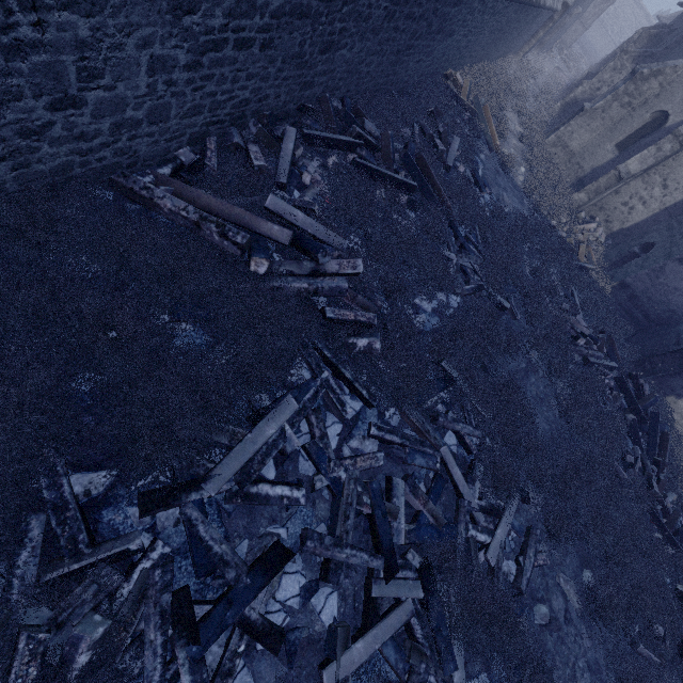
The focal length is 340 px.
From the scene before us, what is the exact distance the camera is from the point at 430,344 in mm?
6352

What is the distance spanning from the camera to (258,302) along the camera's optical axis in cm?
438

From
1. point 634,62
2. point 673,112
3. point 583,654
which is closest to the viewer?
point 583,654

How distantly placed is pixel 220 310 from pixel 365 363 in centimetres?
225

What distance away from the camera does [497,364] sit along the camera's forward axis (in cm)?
737

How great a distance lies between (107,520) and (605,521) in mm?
8824

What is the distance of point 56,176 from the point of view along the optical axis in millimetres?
3623

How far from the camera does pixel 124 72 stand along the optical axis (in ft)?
10.7

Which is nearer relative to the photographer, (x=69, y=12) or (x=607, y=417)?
(x=69, y=12)

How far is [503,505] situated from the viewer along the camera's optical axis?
5.66m

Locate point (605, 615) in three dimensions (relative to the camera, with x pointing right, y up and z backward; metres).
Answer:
(4.88, -5.06, -6.31)

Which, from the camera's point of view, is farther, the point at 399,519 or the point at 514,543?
the point at 514,543

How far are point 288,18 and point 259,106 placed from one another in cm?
128

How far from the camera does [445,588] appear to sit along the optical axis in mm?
4637

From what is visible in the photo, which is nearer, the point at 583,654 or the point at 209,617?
the point at 209,617

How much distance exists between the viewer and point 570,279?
442 inches

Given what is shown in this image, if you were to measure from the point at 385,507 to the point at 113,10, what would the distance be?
19.0 feet

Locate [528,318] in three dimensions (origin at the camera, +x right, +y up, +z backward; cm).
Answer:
(481, 59, -877)

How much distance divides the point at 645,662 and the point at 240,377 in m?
8.55

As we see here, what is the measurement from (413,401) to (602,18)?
110296 mm

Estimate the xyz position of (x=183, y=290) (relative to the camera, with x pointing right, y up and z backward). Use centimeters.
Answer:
(-186, 59, -401)

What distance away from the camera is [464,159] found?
34.1 ft

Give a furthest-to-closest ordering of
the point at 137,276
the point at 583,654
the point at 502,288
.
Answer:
the point at 502,288
the point at 583,654
the point at 137,276
